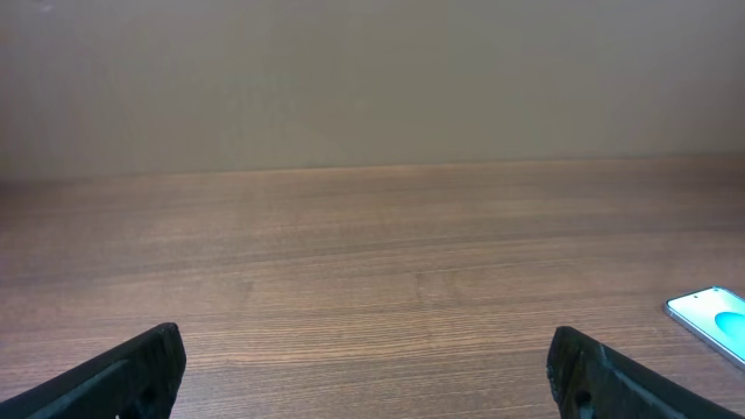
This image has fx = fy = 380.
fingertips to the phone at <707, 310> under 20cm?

no

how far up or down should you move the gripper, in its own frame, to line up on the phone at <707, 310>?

down by 15.0cm

